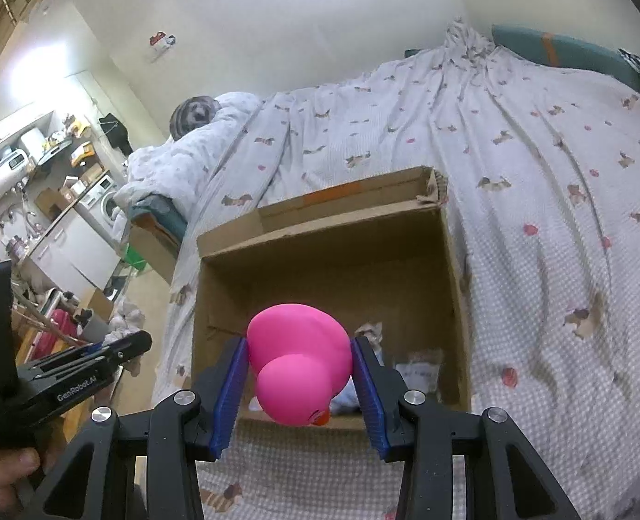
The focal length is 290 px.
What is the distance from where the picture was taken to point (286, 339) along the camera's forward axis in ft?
0.353

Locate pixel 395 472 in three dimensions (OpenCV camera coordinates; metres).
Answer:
(0.078, 0.206, 0.215)

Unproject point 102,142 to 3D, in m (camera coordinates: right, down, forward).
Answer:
(-2.393, -1.355, 2.298)

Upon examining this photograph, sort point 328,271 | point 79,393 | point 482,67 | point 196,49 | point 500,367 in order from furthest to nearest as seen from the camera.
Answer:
point 196,49
point 482,67
point 328,271
point 500,367
point 79,393

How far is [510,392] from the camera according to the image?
0.223m

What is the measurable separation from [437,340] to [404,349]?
39mm

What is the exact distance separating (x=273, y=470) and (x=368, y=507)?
120 millimetres

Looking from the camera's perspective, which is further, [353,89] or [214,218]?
[353,89]

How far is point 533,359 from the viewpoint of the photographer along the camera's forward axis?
0.234m

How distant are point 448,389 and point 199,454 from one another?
0.270 metres

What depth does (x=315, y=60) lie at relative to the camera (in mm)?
1365

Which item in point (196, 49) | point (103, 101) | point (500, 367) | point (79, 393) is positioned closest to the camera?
point (79, 393)

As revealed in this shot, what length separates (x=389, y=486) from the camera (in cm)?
20.8

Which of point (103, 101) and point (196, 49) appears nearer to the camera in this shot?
point (196, 49)

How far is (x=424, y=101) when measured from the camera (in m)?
0.828

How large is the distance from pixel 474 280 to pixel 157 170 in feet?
2.602

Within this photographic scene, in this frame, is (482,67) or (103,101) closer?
(482,67)

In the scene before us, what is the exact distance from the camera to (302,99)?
112.2cm

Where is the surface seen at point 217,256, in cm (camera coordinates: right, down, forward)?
(-12.5, -0.4, 33.5)

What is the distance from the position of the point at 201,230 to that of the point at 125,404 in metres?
1.149

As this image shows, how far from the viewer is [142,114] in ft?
9.000

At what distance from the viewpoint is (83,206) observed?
2.044 metres

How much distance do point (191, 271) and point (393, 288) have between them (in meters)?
0.454
